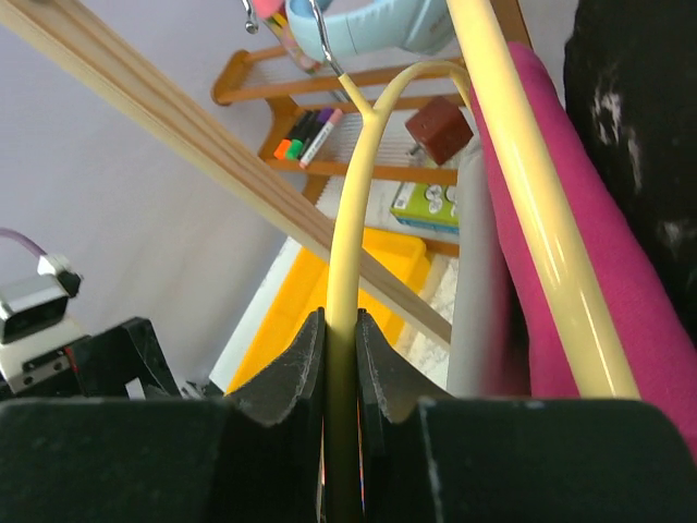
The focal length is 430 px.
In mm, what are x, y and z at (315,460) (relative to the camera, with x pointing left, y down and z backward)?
(7, 43, -92)

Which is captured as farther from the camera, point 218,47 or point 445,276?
point 218,47

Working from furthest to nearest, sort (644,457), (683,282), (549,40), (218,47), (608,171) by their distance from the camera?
(218,47) > (549,40) > (608,171) > (683,282) > (644,457)

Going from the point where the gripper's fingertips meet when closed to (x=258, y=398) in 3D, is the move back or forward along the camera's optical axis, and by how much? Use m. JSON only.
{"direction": "back", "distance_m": 0.071}

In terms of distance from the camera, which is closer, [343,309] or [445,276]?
[343,309]

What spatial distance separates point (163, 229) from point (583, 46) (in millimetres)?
741

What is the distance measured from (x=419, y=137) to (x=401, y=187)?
18.4 cm

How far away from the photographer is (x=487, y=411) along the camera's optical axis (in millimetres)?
34

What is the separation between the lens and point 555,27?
0.584m

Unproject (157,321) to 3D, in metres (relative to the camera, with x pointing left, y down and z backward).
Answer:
(0.365, 0.115, -0.818)

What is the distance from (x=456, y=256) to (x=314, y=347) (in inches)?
22.39

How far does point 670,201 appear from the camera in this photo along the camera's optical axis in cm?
15.8

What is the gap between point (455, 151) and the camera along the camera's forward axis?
539mm

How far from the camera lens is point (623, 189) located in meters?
0.181

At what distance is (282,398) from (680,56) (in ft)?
0.627

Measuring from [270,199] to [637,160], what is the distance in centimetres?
17.6

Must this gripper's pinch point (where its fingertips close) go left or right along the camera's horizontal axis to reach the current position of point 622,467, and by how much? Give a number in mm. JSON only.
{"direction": "right", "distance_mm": 22}

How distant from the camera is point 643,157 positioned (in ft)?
0.558

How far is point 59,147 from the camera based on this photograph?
25.65 inches

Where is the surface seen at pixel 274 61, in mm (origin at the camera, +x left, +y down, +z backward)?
(115, -324, -683)

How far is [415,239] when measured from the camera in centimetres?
64.2

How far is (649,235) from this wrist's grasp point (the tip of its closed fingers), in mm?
129

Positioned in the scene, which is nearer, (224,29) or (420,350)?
(420,350)

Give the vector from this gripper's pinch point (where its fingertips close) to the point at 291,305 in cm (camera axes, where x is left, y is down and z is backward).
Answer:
(9.9, 5.9, -63.3)

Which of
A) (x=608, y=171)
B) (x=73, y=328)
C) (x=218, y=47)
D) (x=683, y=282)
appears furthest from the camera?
(x=218, y=47)

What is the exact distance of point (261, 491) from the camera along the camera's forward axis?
0.053 meters

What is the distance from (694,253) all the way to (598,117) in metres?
0.079
